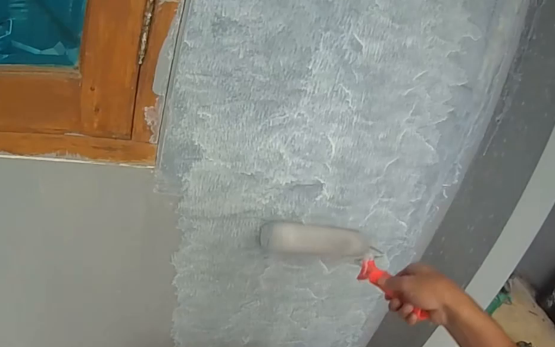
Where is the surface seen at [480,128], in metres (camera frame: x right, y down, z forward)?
(0.459, -0.112, 0.734)

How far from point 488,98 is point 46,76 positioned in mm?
844

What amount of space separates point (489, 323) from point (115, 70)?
625mm

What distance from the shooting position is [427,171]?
0.758m

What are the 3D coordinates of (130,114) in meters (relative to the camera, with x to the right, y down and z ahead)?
(-0.230, -0.097, 0.541)

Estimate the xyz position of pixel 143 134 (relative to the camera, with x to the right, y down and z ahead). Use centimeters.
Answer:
(-21.4, -6.7, 56.1)

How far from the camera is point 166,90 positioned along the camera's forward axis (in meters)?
0.544

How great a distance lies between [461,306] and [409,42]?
0.448 meters

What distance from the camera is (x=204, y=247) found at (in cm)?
70.3

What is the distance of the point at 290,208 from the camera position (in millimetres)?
710

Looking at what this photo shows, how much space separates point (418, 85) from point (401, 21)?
13.1cm

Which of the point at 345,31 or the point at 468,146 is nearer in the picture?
the point at 345,31

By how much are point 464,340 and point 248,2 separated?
0.553 metres

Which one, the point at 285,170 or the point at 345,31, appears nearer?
the point at 345,31

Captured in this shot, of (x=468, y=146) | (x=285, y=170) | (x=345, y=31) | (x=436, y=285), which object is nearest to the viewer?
(x=436, y=285)

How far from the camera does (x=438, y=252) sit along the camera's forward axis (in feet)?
2.724

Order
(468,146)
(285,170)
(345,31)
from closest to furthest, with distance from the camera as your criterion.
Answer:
(345,31) < (285,170) < (468,146)

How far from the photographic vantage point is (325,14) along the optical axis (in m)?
0.545

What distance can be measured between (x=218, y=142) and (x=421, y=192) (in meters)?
0.465

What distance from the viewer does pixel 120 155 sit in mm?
571

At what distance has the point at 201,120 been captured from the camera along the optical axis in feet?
1.903

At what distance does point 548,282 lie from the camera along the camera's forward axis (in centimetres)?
193.0
